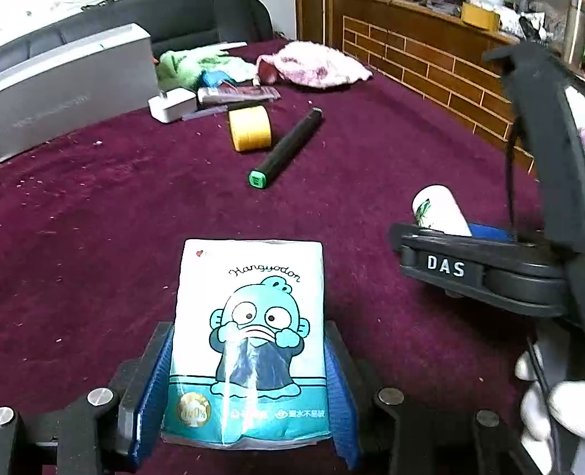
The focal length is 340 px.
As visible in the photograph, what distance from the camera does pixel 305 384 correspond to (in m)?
0.09

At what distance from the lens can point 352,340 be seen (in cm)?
18.3

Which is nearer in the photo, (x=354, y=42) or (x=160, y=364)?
(x=160, y=364)

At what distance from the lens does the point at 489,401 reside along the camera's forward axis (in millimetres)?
153

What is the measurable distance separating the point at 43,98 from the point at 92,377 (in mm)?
338

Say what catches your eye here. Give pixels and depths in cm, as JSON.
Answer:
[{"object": "maroon tablecloth", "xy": [73, 231], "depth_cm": 23.5}, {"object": "long grey box", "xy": [56, 107], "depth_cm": 31.7}]

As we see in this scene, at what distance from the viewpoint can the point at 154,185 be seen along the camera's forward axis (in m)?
0.28

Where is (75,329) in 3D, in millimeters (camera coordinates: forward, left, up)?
(174, 132, -57)

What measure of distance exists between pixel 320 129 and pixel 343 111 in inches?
2.34

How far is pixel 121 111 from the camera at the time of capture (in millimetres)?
371

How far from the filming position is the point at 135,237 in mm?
232

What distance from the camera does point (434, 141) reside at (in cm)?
34.1

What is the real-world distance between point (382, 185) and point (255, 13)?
4.529ft

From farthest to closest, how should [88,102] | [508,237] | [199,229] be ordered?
1. [88,102]
2. [199,229]
3. [508,237]

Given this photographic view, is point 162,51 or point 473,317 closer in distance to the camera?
point 473,317

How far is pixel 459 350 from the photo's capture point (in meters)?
0.18

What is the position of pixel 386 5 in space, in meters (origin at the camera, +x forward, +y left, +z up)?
(0.887, -0.331, 0.736)

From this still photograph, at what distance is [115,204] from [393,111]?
32.7cm
